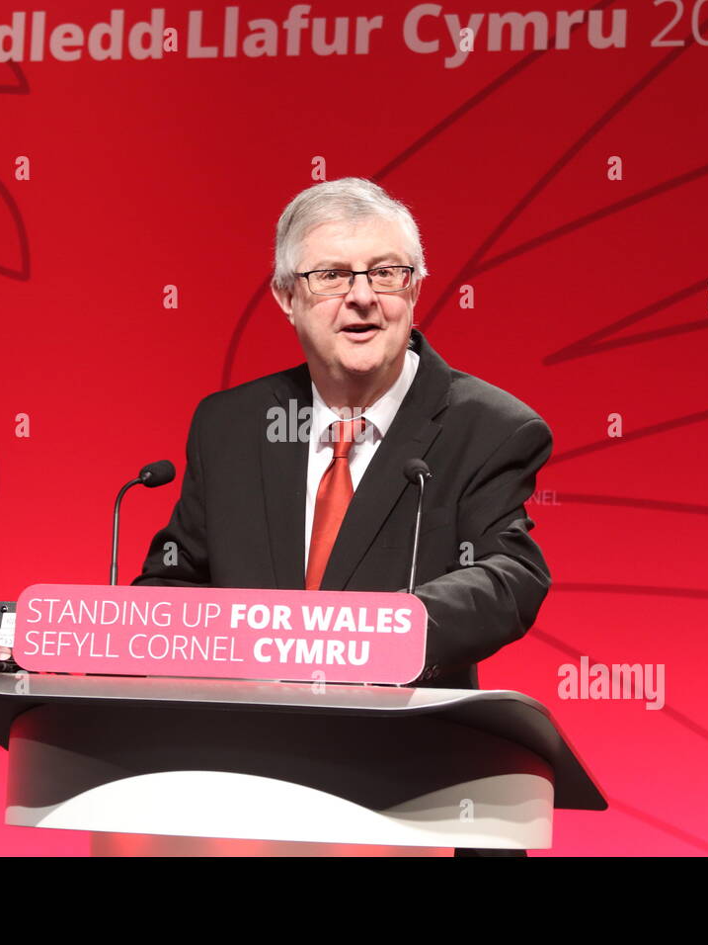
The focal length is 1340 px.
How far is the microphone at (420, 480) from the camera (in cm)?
207.2
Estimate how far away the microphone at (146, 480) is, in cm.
228.9
